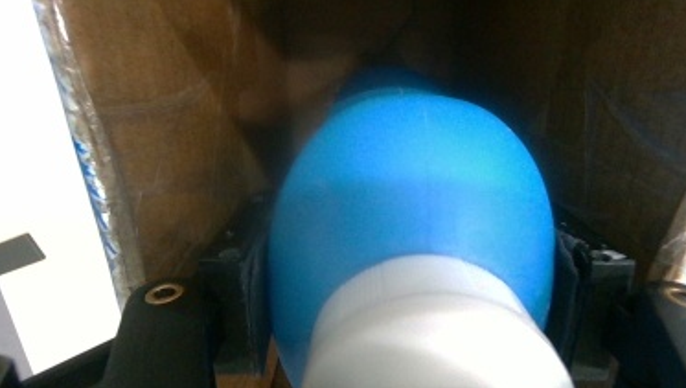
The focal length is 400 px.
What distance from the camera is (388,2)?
0.645 feet

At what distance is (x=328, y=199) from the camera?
0.231ft

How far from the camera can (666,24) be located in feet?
0.221

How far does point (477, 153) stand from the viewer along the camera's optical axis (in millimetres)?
70

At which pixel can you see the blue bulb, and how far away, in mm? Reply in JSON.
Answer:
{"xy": [414, 217], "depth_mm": 66}

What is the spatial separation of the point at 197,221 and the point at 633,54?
9.1 centimetres

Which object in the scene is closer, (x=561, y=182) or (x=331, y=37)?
(x=561, y=182)

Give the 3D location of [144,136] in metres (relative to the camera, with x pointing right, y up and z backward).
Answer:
(-0.036, 0.010, -0.073)

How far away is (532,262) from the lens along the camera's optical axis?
7.1 cm

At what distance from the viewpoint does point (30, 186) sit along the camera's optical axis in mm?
246

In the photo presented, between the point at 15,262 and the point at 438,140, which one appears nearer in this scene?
the point at 438,140

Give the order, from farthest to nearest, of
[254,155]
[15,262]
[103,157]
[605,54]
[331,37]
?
[15,262], [331,37], [254,155], [605,54], [103,157]

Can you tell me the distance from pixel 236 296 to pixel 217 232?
21 mm

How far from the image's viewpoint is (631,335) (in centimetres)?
6.4

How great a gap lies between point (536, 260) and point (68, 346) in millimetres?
331

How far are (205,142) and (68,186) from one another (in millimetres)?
198

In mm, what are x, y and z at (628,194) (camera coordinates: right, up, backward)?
(58, 0, -79)

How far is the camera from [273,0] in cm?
17.3
